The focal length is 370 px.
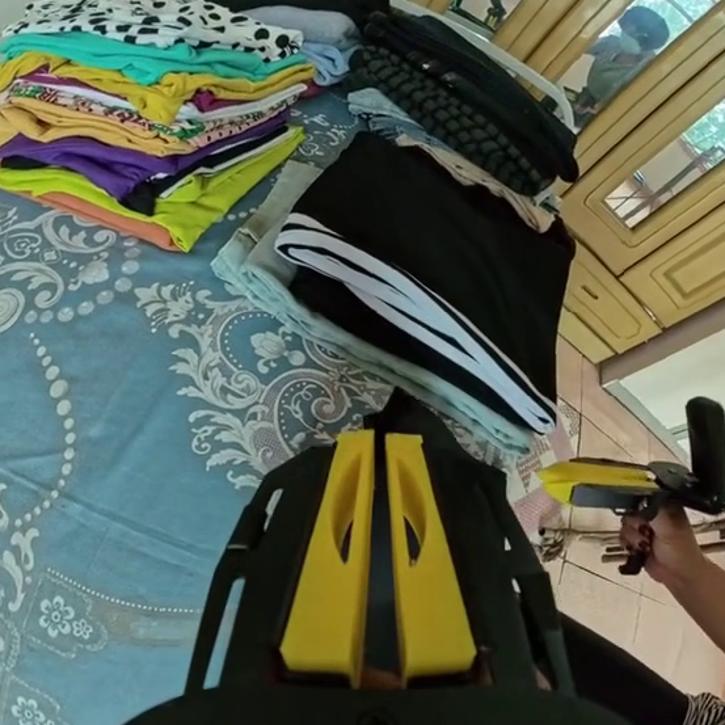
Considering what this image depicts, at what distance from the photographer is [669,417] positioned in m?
1.738

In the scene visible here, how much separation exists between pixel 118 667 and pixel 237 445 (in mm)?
274

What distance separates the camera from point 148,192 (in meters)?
0.378

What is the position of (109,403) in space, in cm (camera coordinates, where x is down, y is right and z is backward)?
(3.1, -27.9, -35.1)

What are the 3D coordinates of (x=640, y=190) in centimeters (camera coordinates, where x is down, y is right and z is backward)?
(-72.4, 103.2, -112.0)

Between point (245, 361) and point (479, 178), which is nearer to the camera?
point (245, 361)

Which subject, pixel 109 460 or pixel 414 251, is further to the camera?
pixel 414 251

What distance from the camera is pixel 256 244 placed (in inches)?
16.90

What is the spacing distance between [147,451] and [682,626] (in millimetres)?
2879

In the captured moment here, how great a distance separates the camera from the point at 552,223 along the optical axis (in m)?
0.719

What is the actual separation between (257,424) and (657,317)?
1.897 m

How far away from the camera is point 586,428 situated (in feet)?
5.180

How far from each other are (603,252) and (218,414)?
161.2cm

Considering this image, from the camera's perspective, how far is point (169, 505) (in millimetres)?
328

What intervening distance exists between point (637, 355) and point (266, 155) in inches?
74.94

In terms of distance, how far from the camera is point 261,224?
0.491 metres

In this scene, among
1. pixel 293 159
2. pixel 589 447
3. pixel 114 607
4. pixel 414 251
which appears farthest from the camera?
pixel 589 447

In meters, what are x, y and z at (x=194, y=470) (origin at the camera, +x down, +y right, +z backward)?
(0.106, -0.179, -0.354)

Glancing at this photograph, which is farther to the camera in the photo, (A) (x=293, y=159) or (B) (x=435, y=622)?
(A) (x=293, y=159)

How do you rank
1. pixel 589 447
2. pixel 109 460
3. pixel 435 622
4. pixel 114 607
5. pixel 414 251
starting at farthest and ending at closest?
pixel 589 447, pixel 414 251, pixel 109 460, pixel 114 607, pixel 435 622

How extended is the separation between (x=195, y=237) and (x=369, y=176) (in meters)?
0.227

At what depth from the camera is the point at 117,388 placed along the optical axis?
1.187 ft

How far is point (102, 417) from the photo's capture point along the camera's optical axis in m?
0.342
